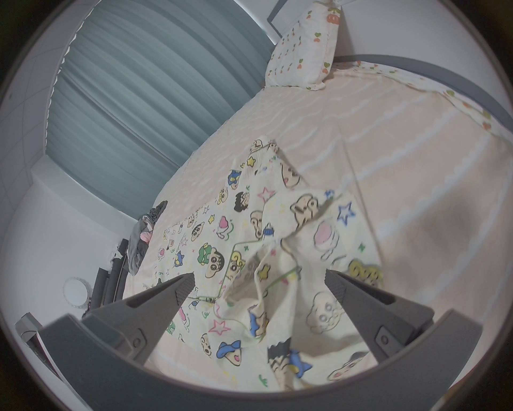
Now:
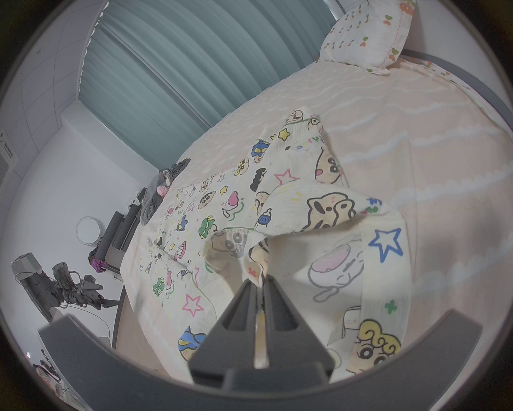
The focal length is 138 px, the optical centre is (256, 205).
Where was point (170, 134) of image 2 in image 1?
[140, 180]
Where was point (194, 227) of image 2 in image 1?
[192, 258]
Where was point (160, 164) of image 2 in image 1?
[134, 213]
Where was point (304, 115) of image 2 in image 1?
[263, 142]
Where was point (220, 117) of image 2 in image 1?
[186, 155]
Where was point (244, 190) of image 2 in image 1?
[230, 213]
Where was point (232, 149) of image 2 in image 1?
[208, 183]
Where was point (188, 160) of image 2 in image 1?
[165, 202]
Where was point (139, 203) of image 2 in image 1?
[121, 256]
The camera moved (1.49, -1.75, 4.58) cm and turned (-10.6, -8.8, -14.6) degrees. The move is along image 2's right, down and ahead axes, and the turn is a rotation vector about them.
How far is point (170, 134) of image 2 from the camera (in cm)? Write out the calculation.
In image 1: (140, 180)
Lens distortion: too large to triangulate
Estimated depth: about 161.6 cm
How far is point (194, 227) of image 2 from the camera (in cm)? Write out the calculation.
In image 1: (192, 258)
Lens distortion: too large to triangulate
Estimated depth: about 28.8 cm
